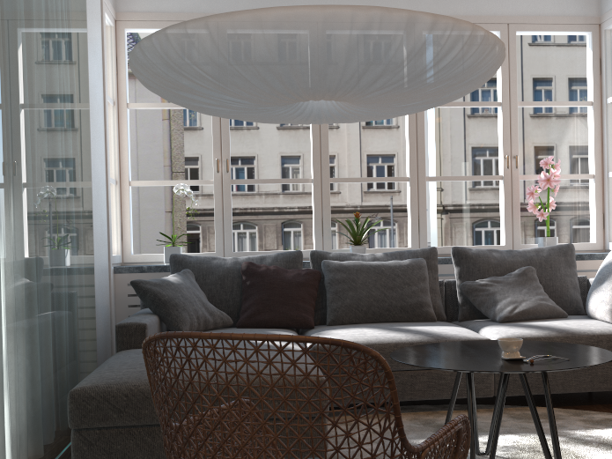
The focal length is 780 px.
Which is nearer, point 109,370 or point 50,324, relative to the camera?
point 109,370

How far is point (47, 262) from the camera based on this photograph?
3.41 m

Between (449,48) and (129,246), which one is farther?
(129,246)

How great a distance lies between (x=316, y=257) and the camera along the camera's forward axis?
192 inches

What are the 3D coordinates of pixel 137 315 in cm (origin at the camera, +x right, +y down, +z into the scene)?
(-90, 46, 420)

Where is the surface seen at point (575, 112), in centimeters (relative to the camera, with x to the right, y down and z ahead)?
(1831, -796, 5252)

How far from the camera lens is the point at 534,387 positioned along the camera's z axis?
3996 mm

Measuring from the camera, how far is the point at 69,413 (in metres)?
2.87

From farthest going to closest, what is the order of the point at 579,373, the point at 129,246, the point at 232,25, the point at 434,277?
1. the point at 129,246
2. the point at 434,277
3. the point at 579,373
4. the point at 232,25

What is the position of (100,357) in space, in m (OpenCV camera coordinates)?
(-1.18, 0.74, 4.52)

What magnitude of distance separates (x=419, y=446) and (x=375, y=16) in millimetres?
1344

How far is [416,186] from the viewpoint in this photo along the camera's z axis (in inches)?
218

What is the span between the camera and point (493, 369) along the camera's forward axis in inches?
102

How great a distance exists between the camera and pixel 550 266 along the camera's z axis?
490 centimetres

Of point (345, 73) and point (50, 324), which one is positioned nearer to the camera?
point (345, 73)

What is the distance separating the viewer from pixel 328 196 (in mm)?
5477

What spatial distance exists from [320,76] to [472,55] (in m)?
0.55

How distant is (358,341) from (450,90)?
1.54m

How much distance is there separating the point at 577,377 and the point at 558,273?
1.02m

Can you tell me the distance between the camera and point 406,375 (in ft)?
13.0

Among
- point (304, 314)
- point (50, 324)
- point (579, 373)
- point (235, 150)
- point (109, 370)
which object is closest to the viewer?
point (109, 370)

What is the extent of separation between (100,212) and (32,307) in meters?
1.59

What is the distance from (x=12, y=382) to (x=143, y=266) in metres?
2.24
